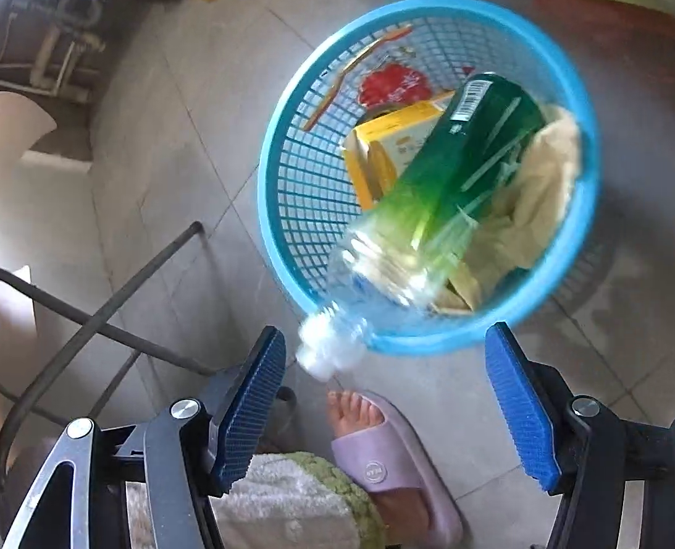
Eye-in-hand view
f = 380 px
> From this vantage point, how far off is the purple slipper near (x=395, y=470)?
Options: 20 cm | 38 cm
38 cm
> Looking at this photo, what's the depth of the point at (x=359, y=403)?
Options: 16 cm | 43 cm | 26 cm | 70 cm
43 cm
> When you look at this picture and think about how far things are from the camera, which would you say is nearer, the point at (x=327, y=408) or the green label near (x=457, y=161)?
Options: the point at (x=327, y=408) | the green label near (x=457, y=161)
the green label near (x=457, y=161)
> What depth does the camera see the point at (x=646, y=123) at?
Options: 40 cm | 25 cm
25 cm
